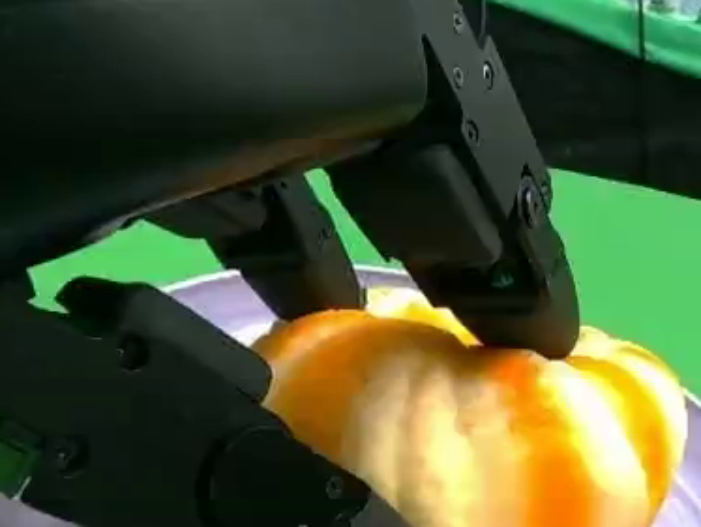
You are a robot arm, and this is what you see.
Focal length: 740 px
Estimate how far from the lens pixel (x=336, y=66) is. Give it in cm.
7.8

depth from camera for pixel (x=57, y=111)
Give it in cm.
6.1

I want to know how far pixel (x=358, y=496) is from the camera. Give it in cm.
10.5

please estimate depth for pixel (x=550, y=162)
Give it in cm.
85.5

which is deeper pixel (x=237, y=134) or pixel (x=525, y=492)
pixel (x=525, y=492)

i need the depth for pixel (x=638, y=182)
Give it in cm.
85.9

